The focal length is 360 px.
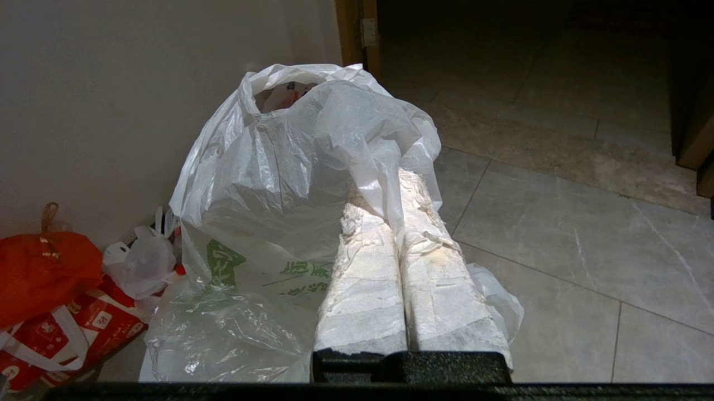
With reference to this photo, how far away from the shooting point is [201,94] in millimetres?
1071

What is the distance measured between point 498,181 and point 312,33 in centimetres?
80.0

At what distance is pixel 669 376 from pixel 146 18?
1.389 meters

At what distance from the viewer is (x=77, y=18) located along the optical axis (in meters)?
0.757

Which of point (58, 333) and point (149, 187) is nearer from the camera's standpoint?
point (58, 333)

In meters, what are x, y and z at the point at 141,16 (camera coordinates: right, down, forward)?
(-0.522, -0.447, 0.862)

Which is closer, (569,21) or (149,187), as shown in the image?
(149,187)

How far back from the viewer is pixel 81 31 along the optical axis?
77.0 centimetres

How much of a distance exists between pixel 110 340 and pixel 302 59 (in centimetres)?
105.4

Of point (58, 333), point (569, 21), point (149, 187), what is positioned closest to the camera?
point (58, 333)

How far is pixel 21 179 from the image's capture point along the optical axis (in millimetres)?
764

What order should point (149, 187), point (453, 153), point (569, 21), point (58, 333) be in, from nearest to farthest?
point (58, 333), point (149, 187), point (453, 153), point (569, 21)

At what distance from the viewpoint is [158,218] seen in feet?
3.424

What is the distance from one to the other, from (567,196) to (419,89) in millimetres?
770

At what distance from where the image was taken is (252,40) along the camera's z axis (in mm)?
1168

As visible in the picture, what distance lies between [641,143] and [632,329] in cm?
72.3

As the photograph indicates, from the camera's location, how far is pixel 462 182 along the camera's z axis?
44.72 inches

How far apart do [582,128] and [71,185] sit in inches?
61.25

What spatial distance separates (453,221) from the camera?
3.358 ft

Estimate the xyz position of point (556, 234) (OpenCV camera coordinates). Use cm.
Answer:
(53.7, 8.7, 96.6)

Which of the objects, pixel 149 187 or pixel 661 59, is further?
pixel 661 59

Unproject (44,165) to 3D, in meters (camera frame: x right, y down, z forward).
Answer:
(-0.692, -0.082, 0.792)

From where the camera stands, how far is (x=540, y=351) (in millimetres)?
761
